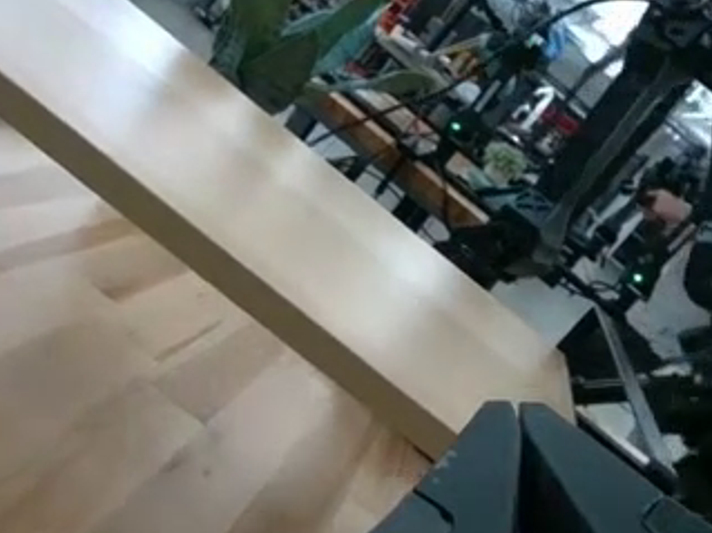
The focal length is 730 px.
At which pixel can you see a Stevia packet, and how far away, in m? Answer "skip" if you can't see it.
skip
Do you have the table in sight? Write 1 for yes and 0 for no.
1
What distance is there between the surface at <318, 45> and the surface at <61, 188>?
0.208 metres
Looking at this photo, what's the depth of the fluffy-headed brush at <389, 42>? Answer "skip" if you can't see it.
skip
